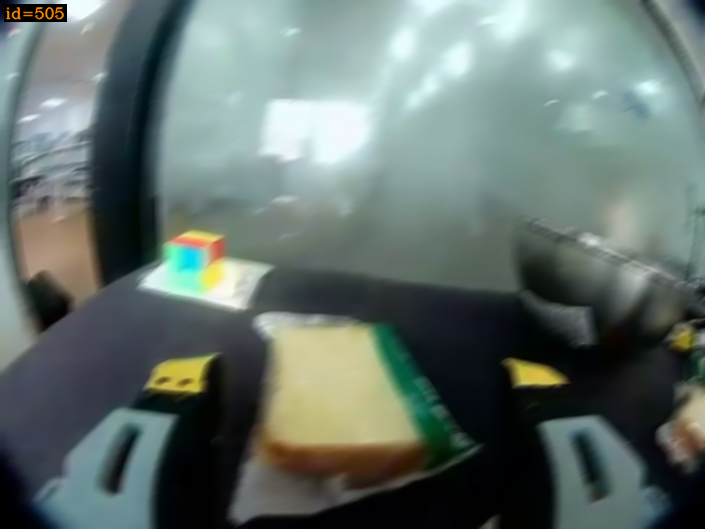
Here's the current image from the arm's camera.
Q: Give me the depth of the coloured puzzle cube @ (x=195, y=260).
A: 23.8 cm
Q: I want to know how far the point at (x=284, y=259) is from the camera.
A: 38.4 cm
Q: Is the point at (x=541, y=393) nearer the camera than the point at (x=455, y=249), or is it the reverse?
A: The point at (x=541, y=393)
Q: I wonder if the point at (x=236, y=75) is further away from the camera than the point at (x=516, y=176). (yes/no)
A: No
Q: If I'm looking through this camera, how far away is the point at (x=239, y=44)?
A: 27.0 cm
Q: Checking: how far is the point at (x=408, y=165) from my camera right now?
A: 34.4 cm
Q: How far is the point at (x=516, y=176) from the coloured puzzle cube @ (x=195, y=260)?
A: 45.5 cm
